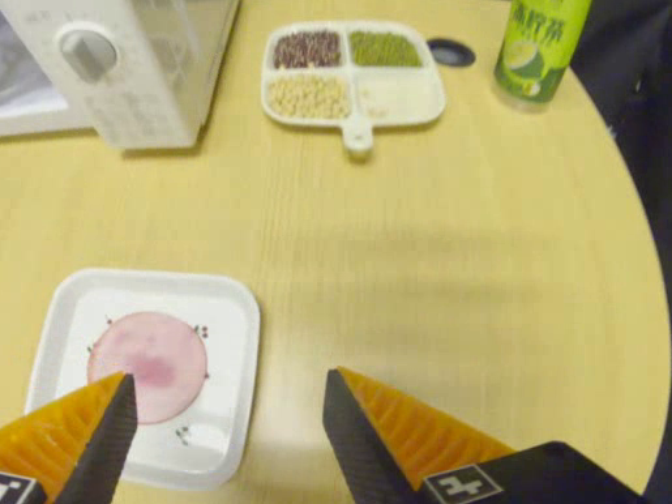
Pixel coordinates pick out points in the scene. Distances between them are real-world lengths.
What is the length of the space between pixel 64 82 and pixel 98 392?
0.241m

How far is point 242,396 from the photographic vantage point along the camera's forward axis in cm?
22.7

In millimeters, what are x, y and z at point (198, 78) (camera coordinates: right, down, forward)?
(-102, -156, 291)

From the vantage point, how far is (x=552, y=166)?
1.009 ft

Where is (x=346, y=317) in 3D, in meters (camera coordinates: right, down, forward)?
(0.008, 0.046, 0.256)

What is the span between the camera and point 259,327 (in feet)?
0.774

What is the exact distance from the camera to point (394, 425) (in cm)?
11.4

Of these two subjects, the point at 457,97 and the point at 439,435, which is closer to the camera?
the point at 439,435

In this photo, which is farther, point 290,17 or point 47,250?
point 290,17

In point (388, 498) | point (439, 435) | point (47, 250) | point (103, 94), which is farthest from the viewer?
point (47, 250)

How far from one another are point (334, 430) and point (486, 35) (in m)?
0.450

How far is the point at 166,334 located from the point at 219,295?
4.4 centimetres

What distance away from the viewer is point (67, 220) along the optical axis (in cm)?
28.5

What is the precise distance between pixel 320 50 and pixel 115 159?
0.227 m

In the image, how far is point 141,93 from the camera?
0.239 meters

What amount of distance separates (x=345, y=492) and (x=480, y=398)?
0.101 metres

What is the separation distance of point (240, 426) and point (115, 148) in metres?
0.262

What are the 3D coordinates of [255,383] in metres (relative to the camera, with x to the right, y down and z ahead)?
(-0.044, 0.090, 0.237)

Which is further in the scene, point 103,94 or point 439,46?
point 439,46

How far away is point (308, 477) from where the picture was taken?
213 mm

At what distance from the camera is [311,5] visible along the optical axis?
0.413 meters

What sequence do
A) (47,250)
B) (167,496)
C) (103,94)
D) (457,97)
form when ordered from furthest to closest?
(457,97)
(47,250)
(103,94)
(167,496)

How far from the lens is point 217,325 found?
250mm
